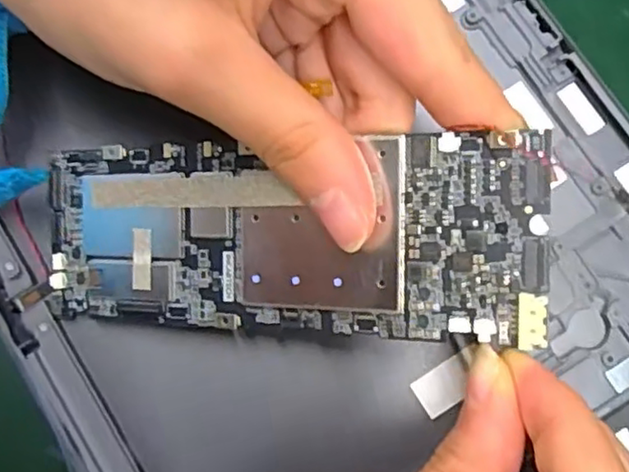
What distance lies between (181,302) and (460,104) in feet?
0.27

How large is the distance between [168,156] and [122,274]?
0.106 feet

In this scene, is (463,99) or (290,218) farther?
(290,218)

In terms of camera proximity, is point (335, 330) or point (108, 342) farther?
point (108, 342)

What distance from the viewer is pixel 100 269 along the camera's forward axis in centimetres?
16.9

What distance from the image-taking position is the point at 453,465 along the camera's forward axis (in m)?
0.13

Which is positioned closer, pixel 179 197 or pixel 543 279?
pixel 543 279

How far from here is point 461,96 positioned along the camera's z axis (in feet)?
0.42

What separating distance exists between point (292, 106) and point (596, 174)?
9.0 cm

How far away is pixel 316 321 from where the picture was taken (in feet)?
0.49

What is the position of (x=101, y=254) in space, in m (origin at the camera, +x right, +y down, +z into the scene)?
(-0.055, 0.005, 0.169)

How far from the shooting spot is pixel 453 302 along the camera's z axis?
14.0cm

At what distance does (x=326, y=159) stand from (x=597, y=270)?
8.3cm

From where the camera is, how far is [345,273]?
0.15 meters

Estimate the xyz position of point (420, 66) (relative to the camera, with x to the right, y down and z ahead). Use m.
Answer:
(0.020, -0.032, 0.124)

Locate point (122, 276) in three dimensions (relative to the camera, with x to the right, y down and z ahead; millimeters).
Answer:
(-49, 10, 167)

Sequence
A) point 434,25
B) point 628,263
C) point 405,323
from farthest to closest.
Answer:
1. point 628,263
2. point 405,323
3. point 434,25

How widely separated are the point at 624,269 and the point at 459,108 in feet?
0.23

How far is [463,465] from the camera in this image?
128mm

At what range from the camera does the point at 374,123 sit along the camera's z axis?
5.60 inches

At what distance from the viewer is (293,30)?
144mm

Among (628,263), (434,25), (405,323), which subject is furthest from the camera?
(628,263)
